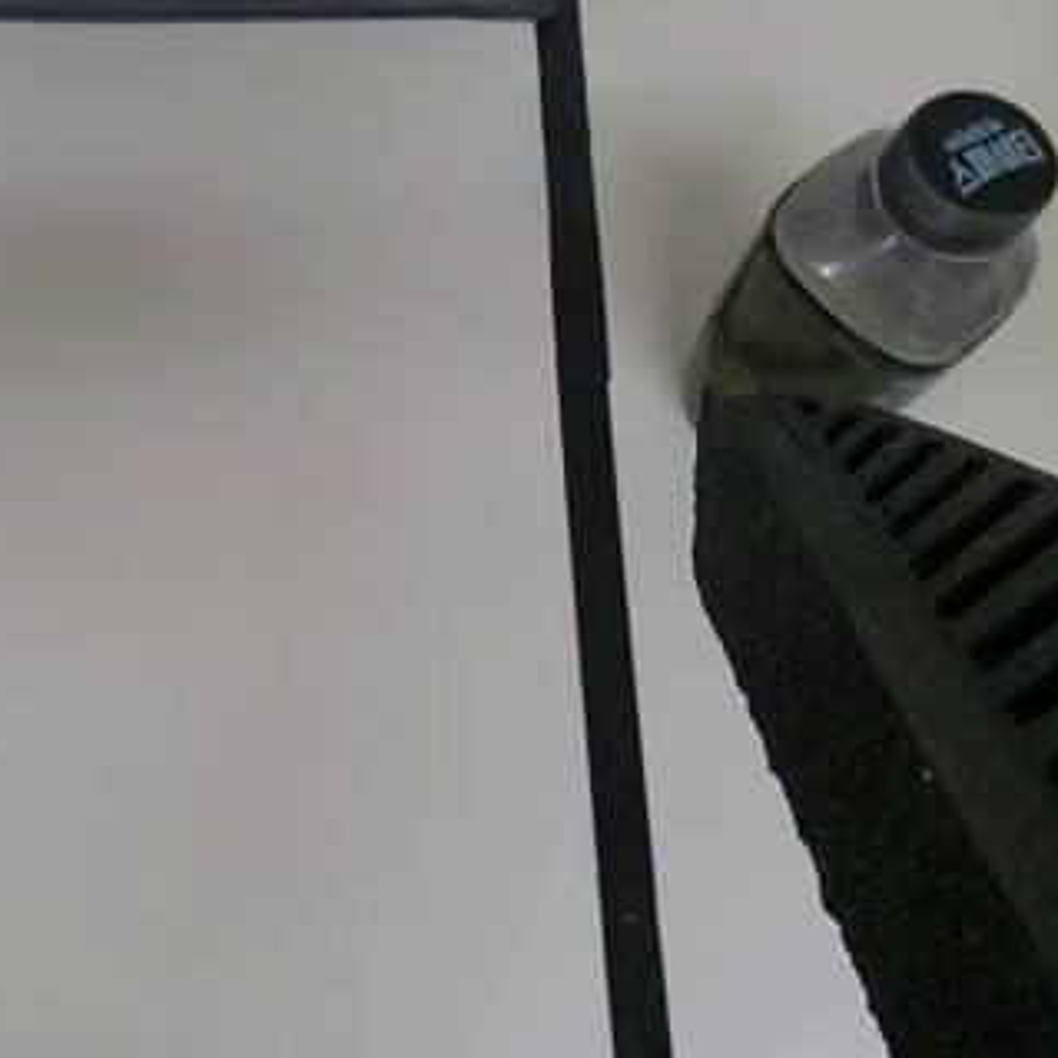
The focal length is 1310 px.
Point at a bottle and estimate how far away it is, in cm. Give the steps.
Position in the image: (893, 257)
Edges: (787, 194), (956, 362)
Size in pixels = √((956 − 787)² + (362 − 194)²) = 238 px
Physical size ≈ 6.4 cm
Distance from the camera = focal length × physical size ÷ size in pixels = 1310 × 6.4 ÷ 238 = 35.2 cm
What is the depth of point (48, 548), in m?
0.436
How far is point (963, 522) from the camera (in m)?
0.091
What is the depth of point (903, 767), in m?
0.075
